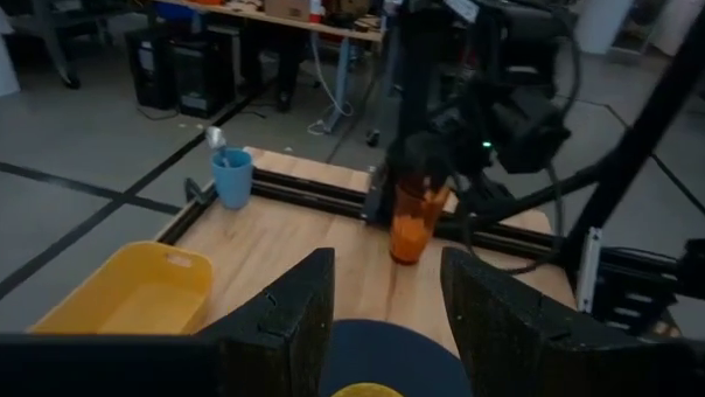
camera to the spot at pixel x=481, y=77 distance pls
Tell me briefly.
Estimated at 41.7 cm.
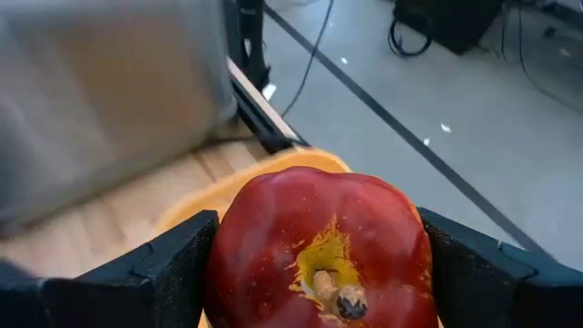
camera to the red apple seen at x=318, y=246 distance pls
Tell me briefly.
Estimated at 7.5 cm.
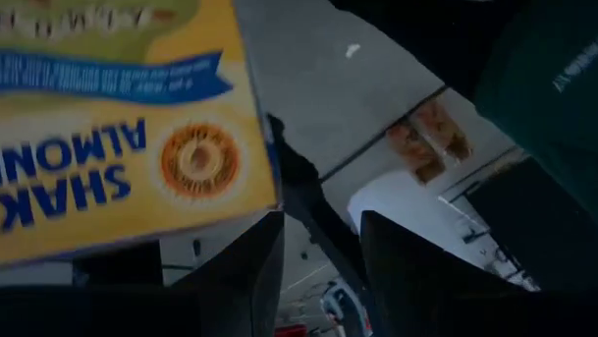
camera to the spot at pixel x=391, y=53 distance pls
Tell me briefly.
Estimated at 153.6 cm.
